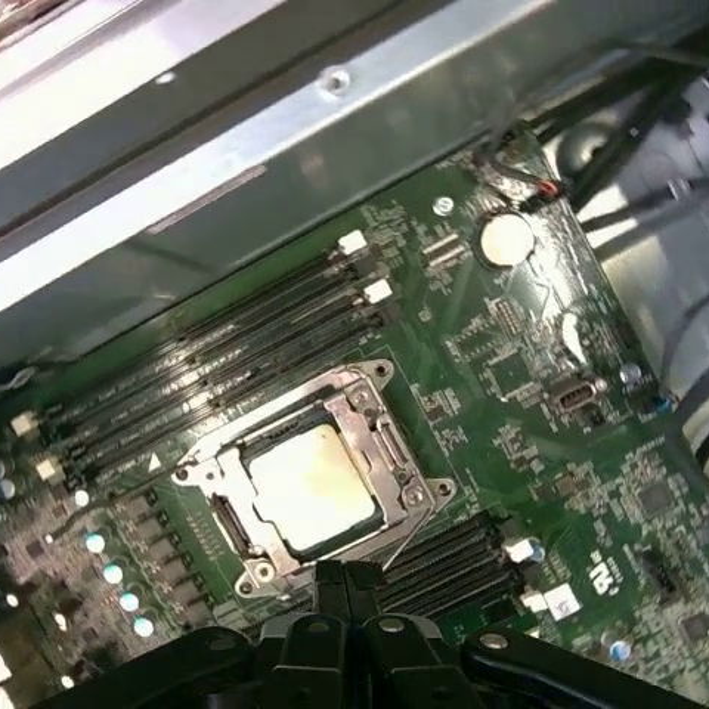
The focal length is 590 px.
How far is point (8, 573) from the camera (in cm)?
25.8
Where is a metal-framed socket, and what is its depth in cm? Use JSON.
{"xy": [356, 406], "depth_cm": 23.8}
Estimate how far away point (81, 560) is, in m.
0.255
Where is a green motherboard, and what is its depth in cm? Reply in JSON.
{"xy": [504, 340], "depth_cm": 23.9}
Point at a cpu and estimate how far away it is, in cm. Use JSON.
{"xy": [310, 495], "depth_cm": 24.0}
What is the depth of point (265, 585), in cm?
25.1
